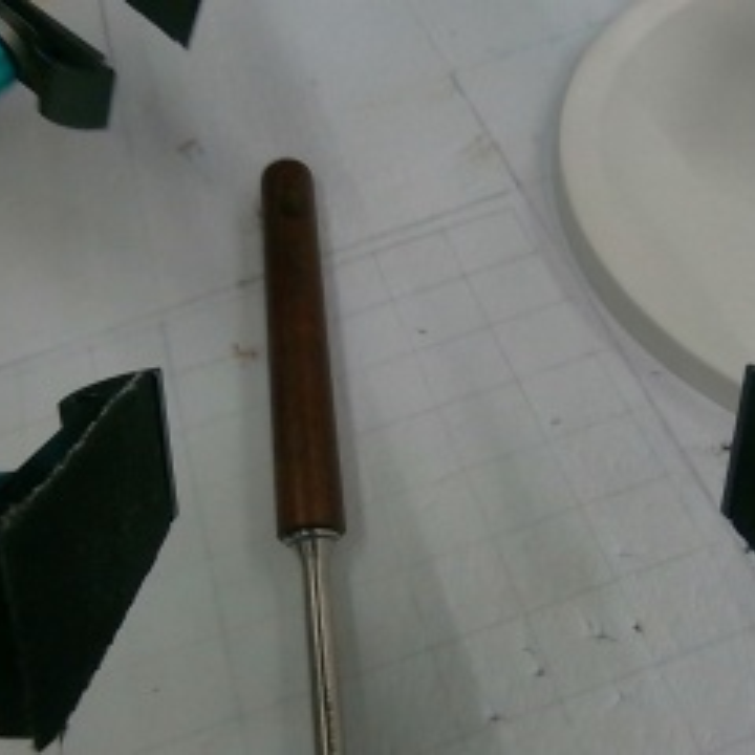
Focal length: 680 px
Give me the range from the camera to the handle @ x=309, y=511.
17 cm

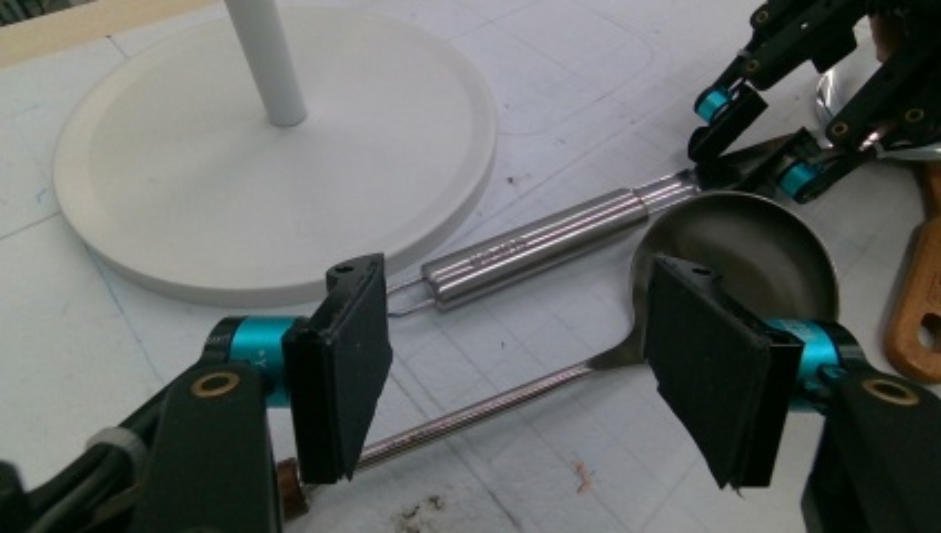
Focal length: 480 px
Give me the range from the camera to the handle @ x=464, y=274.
19 cm

